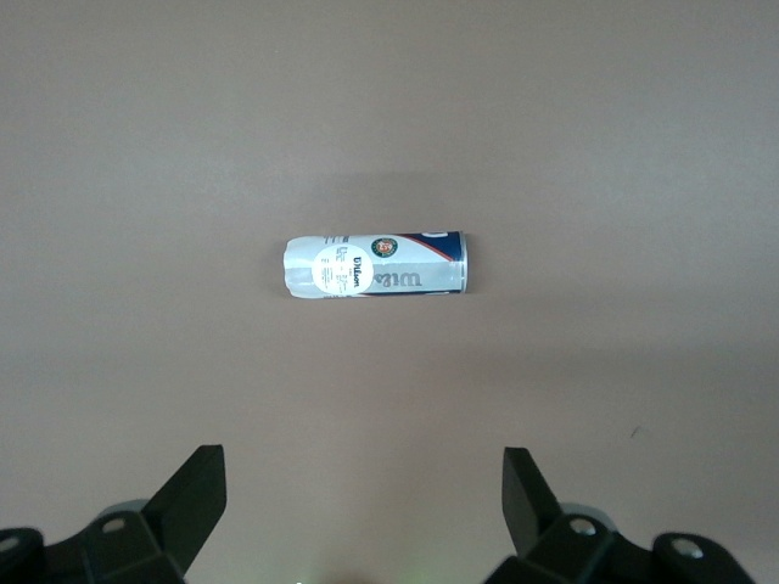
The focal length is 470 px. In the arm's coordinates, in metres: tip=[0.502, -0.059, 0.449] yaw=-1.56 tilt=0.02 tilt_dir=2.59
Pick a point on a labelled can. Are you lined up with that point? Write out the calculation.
Labelled can: pixel (331, 267)
Spot straight below the gripper: (390, 307)
Gap right in the picture ≈ -0.064 m
Gap up in the picture ≈ 0.058 m
Picture right, in the arm's axes = (cos(yaw), sin(yaw)) = (cos(-1.56), sin(-1.56)) = (0.011, -1.000)
Picture up, in the arm's axes = (-sin(yaw), cos(yaw)) = (1.000, 0.011)
Move = gap right * picture right + gap up * picture up = -0.064 * (0.011, -1.000) + 0.058 * (1.000, 0.011) = (0.057, 0.065) m
Target = tip + move = (0.502, -0.059) + (0.057, 0.065) = (0.559, 0.006) m
Distance to move = sqrt(0.057^2 + 0.065^2) = 0.086 m
Lined up (within 0.02 m)? 0.086 >= 0.02, so no
